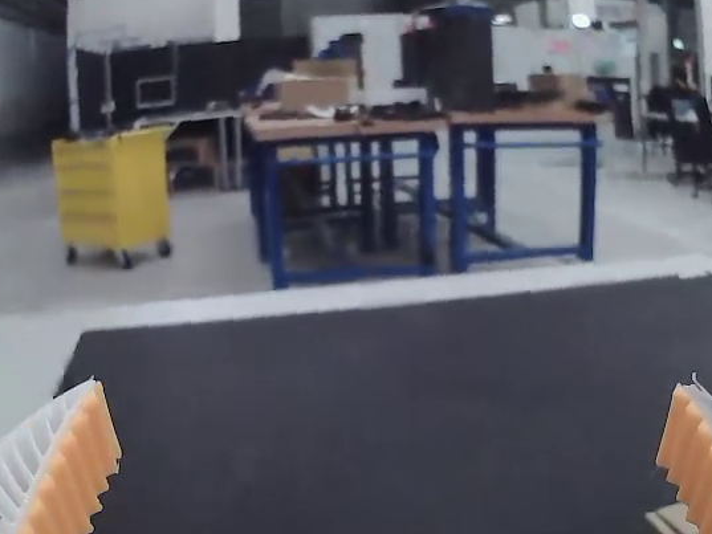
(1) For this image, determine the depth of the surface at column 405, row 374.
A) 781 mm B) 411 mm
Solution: A
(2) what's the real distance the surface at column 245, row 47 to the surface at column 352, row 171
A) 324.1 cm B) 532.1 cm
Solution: A
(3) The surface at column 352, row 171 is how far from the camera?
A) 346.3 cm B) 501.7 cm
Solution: B
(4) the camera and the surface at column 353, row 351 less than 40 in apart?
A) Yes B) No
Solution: A
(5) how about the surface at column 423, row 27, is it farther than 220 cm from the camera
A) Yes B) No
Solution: A
